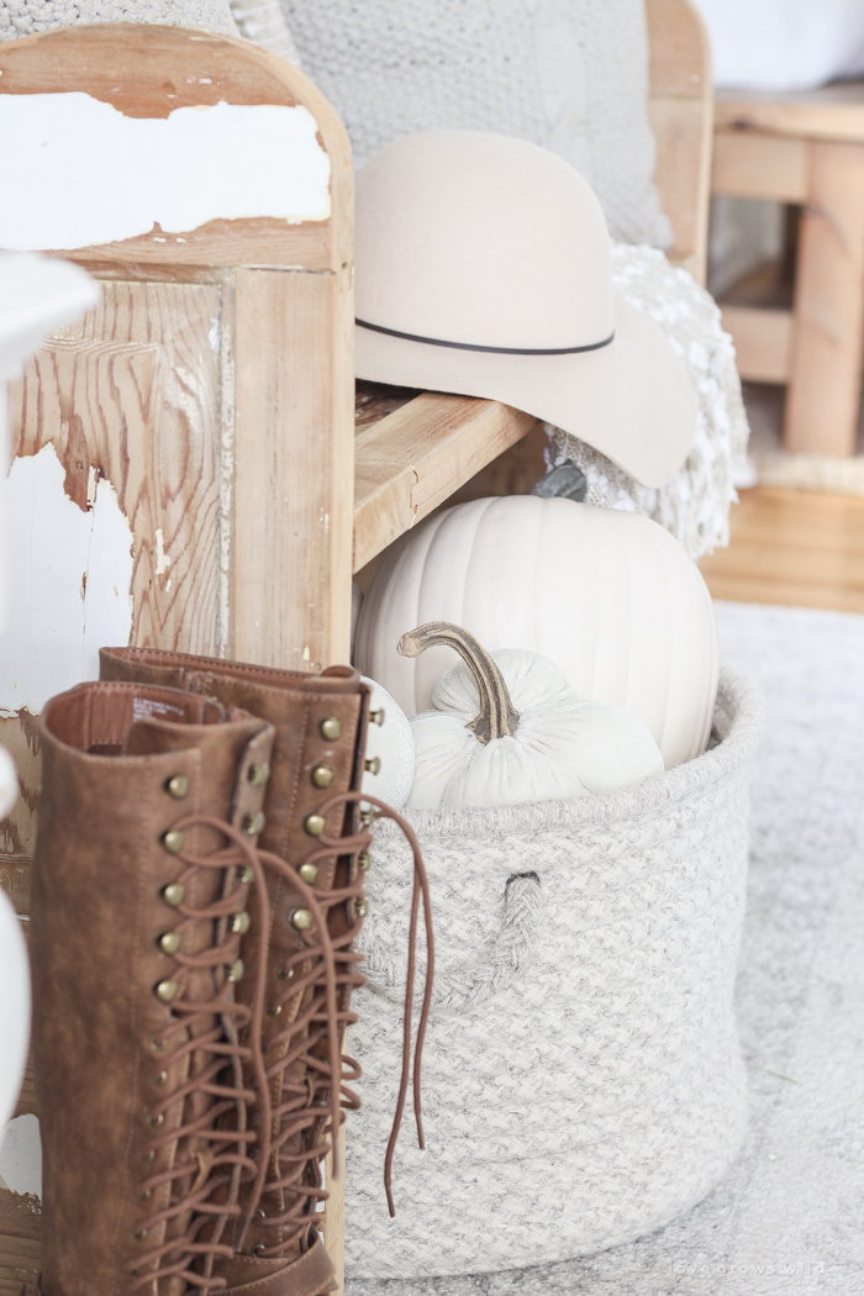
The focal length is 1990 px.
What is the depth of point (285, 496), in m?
1.053
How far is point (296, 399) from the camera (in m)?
1.039
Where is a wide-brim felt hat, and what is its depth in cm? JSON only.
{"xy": [511, 296], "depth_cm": 133.6}
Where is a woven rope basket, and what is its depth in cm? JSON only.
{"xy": [558, 1018], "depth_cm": 118.0}
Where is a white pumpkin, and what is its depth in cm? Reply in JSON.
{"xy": [553, 606], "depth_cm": 131.4}
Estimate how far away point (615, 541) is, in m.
1.346
